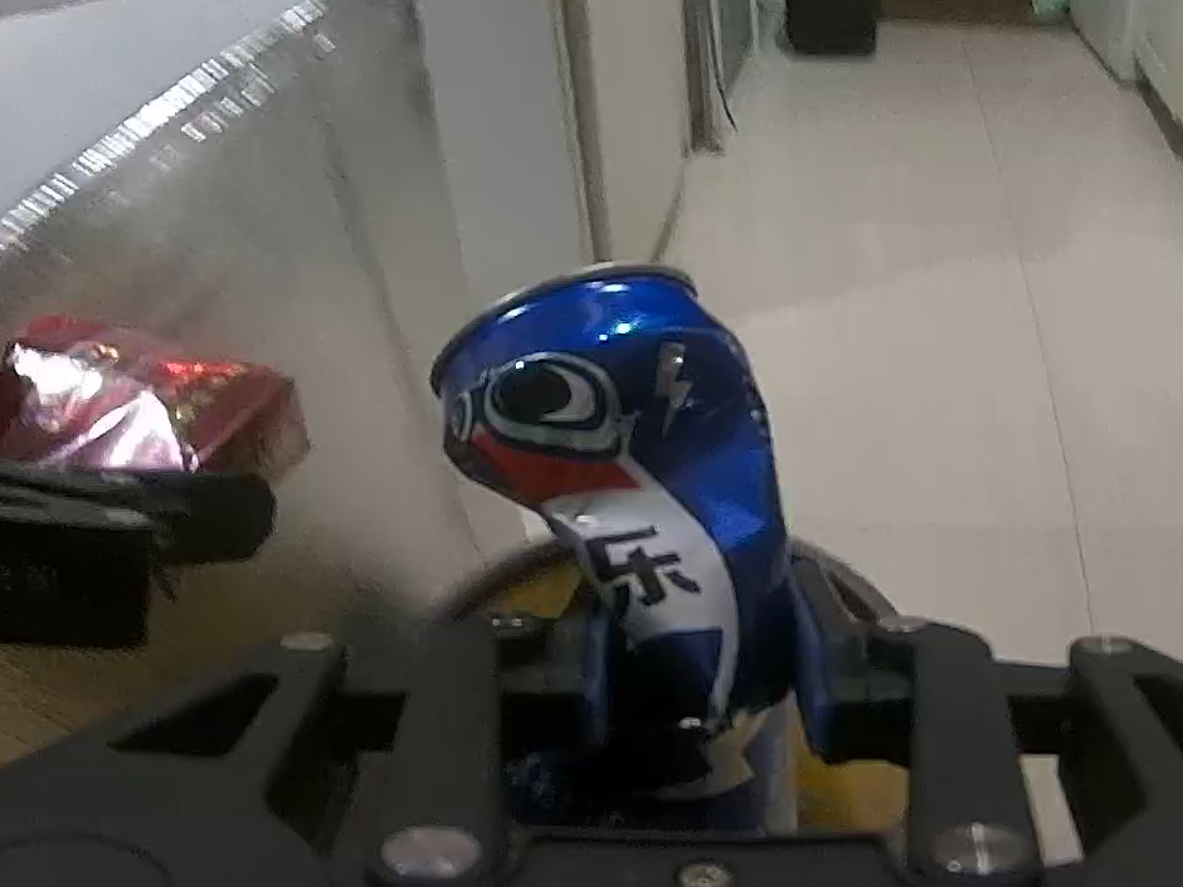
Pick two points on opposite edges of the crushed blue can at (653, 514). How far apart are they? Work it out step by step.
Real span: about 6.8 cm
Endpoints: (535, 286), (763, 724)
Span in the image = sqrt((763 - 535)^2 + (724 - 286)^2) = 494 px
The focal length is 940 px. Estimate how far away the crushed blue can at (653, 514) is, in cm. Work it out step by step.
Distance = focal length * real span / span in the image = 940 * 6.8 / 494 = 12.9 cm
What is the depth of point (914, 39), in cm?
258.3
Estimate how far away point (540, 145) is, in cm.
123.0
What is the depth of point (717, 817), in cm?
11.4
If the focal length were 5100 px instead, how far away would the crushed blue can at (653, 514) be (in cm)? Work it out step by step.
Distance = focal length * real span / span in the image = 5100 * 6.8 / 494 = 70.2 cm
